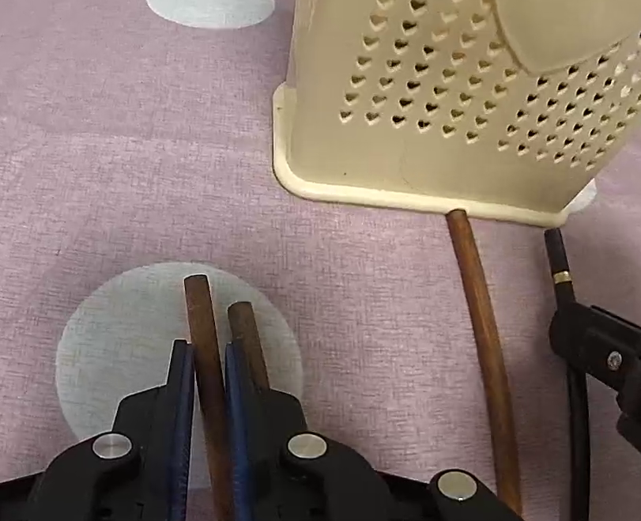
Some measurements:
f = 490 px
What depth does the camera see the spot at pixel (x=627, y=259) at?
=> 20.1 cm
What depth does the camera see the spot at pixel (x=512, y=422) at?
=> 14.3 cm
What depth does the camera see the spot at pixel (x=416, y=60) at?
=> 12.5 cm
What depth does the camera see the spot at pixel (x=89, y=258) at?
=> 14.0 cm
What depth does the camera see the spot at pixel (x=168, y=40) at?
=> 20.4 cm
What depth does the camera see the spot at pixel (x=478, y=362) at?
=> 15.5 cm
Tell me the distance from the camera to the spot at pixel (x=17, y=398).
=> 11.3 cm
Between the spot at pixel (x=168, y=40) and the spot at pixel (x=17, y=398), what's the distance?
=> 17.2 cm
